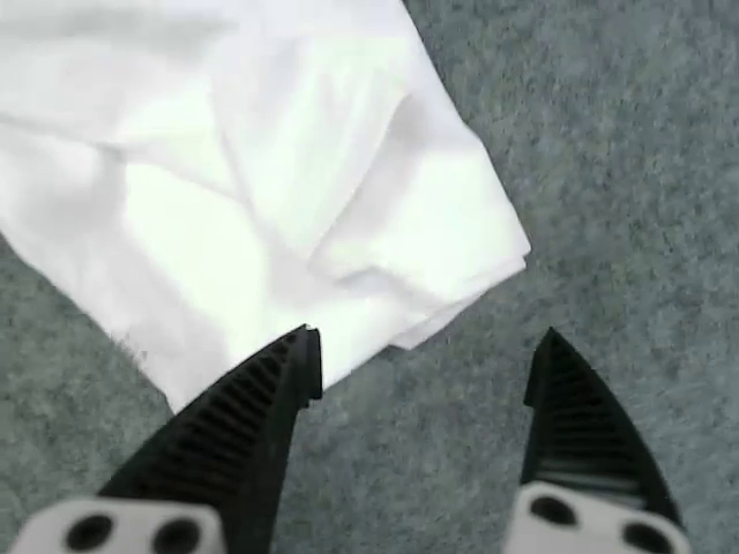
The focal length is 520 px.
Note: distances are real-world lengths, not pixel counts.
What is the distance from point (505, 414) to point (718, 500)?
16.1cm

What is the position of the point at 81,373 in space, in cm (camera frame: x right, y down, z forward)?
(-10.9, 4.0, 20.4)

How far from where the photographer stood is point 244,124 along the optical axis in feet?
0.599

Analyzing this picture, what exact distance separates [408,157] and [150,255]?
10.1 centimetres

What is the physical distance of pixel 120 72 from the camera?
17.2 cm

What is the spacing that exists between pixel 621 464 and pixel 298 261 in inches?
5.44

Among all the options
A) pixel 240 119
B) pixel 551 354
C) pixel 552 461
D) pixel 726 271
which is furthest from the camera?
pixel 726 271

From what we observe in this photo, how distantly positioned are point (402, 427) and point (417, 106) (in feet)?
0.456

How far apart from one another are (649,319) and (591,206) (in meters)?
0.064

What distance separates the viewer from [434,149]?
19.3 cm

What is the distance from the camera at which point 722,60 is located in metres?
0.204

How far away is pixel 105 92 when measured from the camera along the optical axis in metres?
0.173

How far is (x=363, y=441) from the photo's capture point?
236 millimetres

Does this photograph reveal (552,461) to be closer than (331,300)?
Yes

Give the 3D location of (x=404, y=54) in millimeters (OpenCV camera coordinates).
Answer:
(14, -74, 181)

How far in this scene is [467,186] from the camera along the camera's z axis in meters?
0.198

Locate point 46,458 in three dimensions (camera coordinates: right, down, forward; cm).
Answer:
(-12.9, 7.7, 21.5)

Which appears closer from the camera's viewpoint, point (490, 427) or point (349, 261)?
point (349, 261)

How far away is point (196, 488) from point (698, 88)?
0.227m

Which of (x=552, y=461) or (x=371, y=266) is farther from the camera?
(x=371, y=266)

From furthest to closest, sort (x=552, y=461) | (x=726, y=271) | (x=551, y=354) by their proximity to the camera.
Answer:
(x=726, y=271) → (x=551, y=354) → (x=552, y=461)

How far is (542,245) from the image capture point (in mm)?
218

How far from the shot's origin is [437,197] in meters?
0.199
